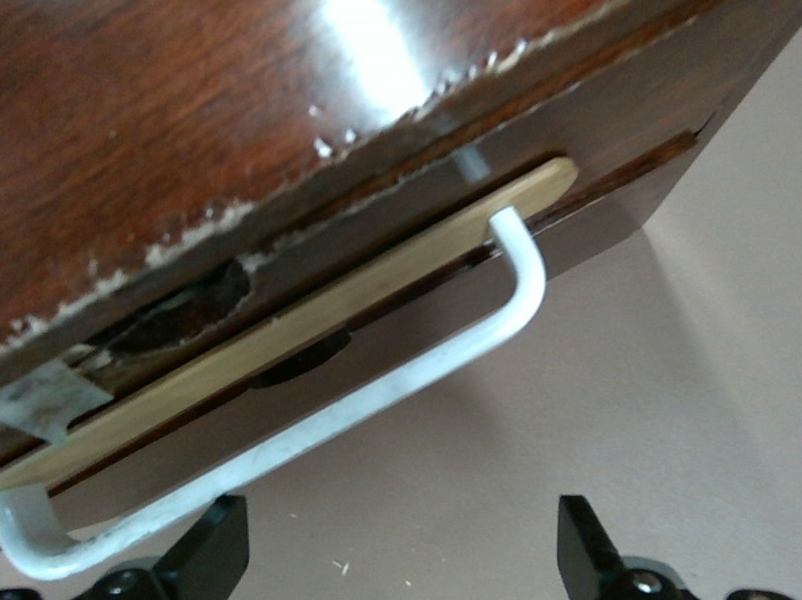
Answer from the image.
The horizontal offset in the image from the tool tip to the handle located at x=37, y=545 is 9.3 centimetres left.
